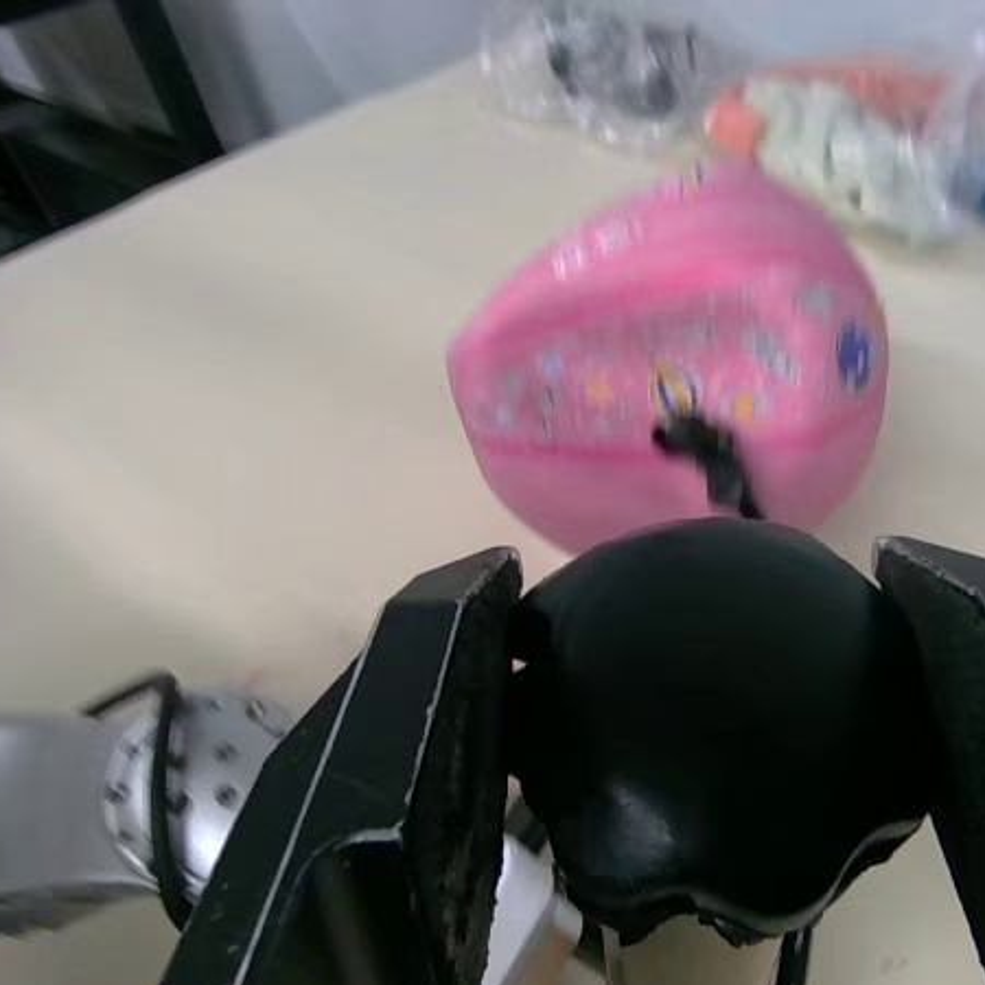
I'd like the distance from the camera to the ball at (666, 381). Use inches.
12.0 in

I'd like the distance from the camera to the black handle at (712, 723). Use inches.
3.0 in

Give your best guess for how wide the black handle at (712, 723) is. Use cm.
4.1 cm

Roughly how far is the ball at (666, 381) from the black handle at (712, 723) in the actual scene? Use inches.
9.4 in

